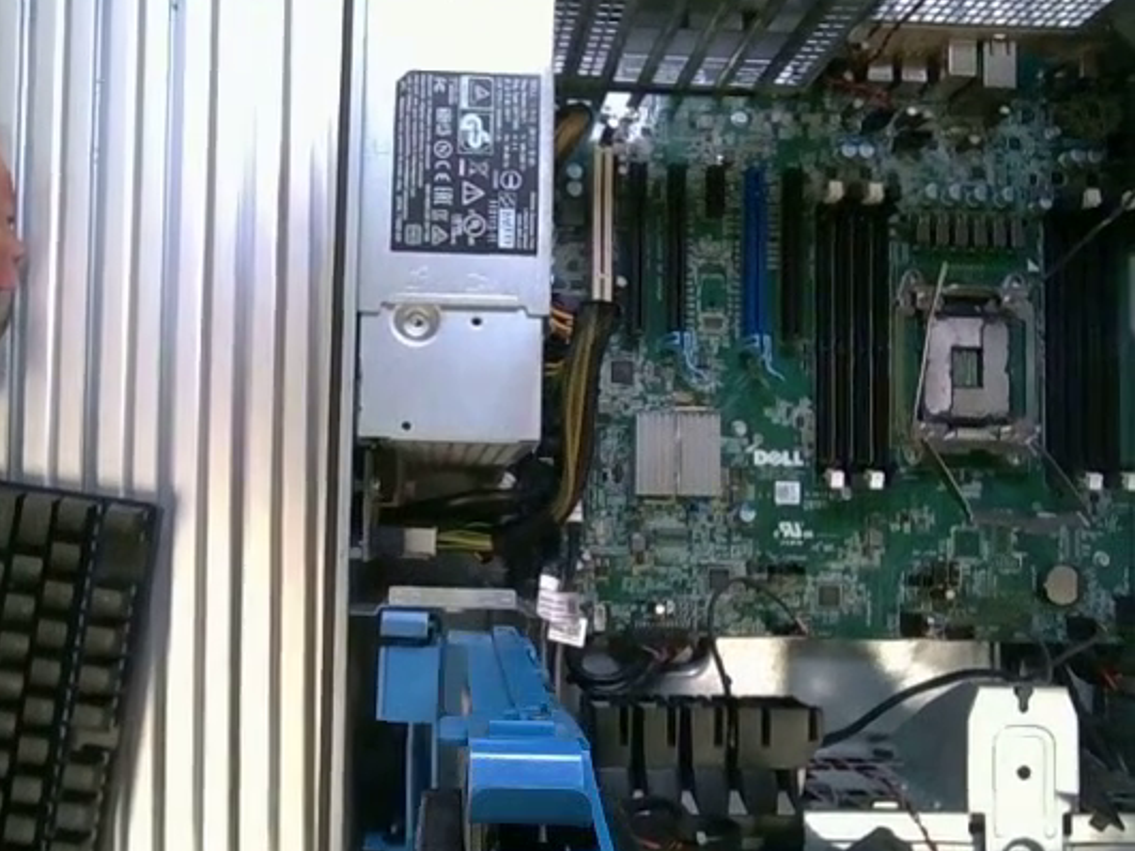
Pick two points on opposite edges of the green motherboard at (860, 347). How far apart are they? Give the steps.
Physical size: about 28.1 cm
Endpoints: (860, 95), (860, 638)
Size in pixels = 638 - 95 = 543 px
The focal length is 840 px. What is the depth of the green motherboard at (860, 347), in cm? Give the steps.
Distance = focal length * physical size / size in pixels = 840 * 28.1 / 543 = 43.5 cm
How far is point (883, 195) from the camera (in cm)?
42.2
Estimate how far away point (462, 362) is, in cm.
28.5
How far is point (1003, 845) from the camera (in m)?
0.347
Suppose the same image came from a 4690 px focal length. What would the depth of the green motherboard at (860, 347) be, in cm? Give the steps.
Distance = focal length * physical size / size in pixels = 4690 * 28.1 / 543 = 242.7 cm
